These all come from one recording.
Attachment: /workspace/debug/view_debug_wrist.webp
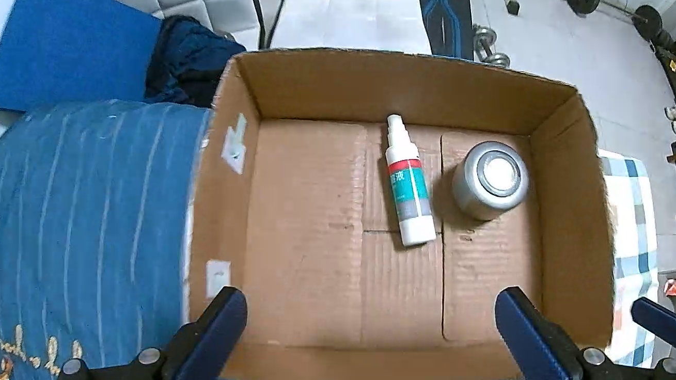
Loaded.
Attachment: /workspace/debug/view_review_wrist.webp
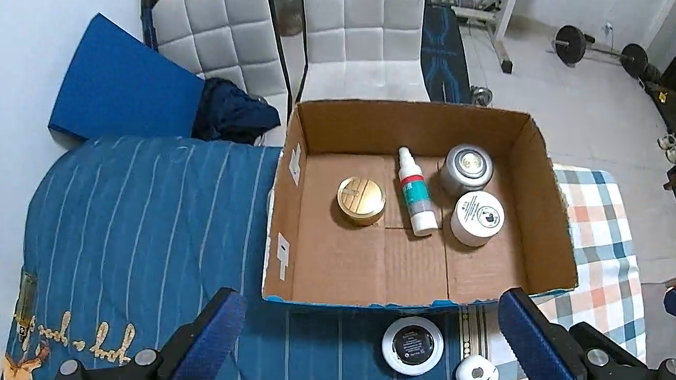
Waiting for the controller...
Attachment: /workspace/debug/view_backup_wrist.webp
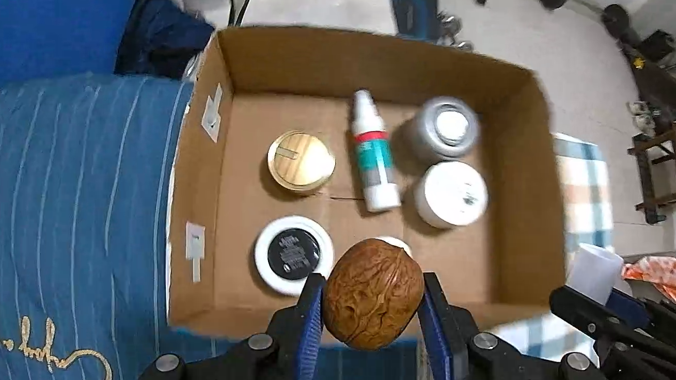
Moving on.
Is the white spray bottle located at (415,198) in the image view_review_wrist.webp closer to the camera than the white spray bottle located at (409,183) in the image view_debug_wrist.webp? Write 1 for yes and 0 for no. 0
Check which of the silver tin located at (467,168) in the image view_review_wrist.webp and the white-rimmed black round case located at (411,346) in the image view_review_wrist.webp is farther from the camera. silver tin
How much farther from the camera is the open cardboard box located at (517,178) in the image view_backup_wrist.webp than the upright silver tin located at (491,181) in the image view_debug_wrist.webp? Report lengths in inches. 2.2
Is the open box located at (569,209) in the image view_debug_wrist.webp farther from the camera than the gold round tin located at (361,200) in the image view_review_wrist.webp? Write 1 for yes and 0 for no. 0
